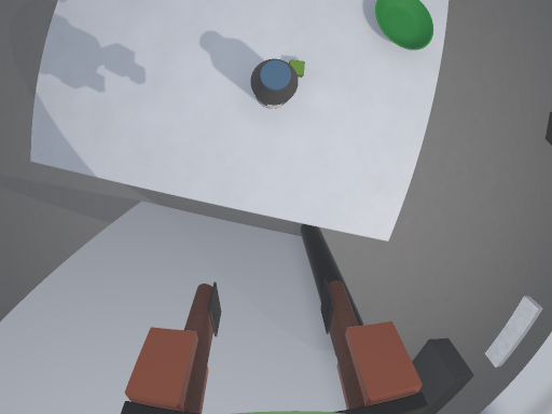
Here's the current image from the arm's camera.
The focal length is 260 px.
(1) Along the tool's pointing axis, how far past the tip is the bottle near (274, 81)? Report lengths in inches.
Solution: That'd be 6.5 in.
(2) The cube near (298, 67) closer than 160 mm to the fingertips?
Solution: nope
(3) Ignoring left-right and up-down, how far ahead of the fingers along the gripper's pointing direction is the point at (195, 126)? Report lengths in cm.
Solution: It's 30.3 cm.
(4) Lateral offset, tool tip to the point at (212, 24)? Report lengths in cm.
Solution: Best guess: 8.4 cm left.
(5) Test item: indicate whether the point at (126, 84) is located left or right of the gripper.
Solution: Easy: left.
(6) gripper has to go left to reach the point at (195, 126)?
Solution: yep
